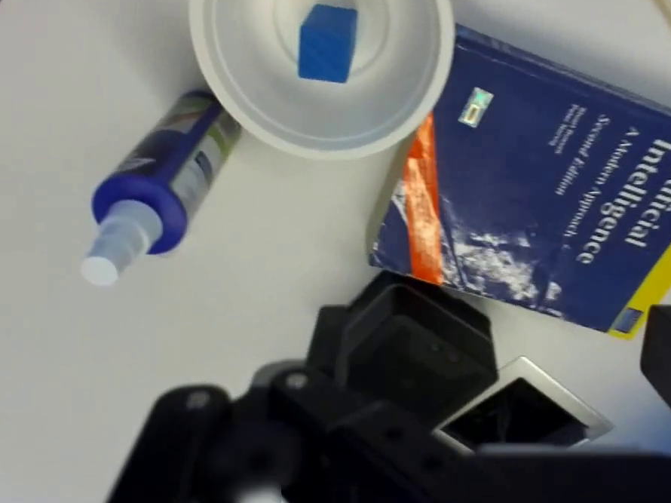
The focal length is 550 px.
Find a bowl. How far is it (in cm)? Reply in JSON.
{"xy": [393, 73], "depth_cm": 38.8}
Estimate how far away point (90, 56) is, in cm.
39.9
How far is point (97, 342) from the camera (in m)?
0.565
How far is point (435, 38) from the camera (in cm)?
34.4
